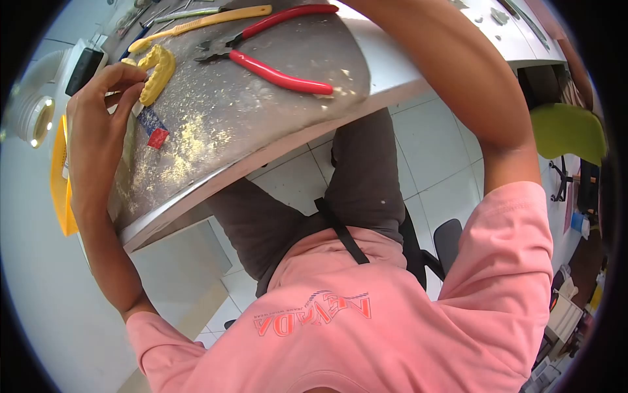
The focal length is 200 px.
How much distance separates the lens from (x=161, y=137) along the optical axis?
13.8 cm

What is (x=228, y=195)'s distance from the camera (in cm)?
45.8

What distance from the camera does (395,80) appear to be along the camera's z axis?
124 millimetres

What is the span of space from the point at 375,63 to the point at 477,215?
16.2 cm

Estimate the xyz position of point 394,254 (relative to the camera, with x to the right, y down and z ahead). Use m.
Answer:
(0.188, 0.111, 0.393)

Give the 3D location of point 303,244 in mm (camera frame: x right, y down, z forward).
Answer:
(-6, 88, 414)

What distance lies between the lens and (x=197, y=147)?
0.14 metres

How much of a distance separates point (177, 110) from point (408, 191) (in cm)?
98.6

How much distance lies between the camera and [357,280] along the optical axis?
288 mm

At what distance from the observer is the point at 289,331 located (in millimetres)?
239

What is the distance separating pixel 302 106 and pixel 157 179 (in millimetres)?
145

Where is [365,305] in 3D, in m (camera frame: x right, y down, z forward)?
(0.078, 0.137, 0.235)

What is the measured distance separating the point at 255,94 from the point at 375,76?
0.302ft

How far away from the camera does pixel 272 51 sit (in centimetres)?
12.5

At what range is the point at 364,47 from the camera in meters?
0.12

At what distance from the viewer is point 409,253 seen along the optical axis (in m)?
0.53
